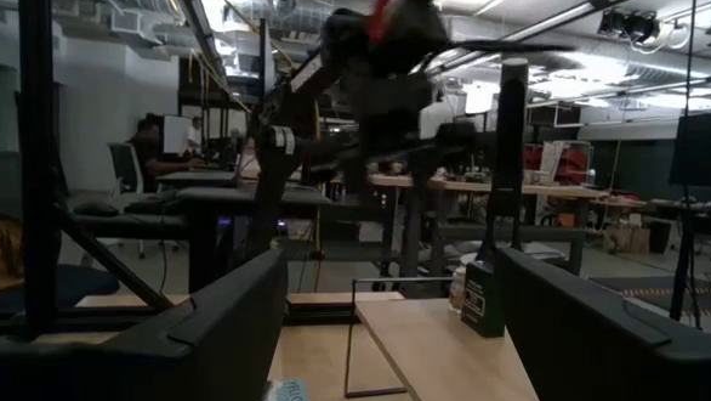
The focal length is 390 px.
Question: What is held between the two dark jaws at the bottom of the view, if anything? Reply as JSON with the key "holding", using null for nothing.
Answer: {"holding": null}

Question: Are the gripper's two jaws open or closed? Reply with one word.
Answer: Open

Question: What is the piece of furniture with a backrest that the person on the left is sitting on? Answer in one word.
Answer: Chair

Question: Between the spot @ x=483, y=299 and pixel x=598, y=16, what's closest to the camera? Answer in a sentence.
Answer: Checking the spot @ x=483, y=299 against pixel x=598, y=16, the one with less depth is the spot @ x=483, y=299.

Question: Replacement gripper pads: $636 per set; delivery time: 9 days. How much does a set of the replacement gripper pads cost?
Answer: A set of replacement gripper pads costs $636.

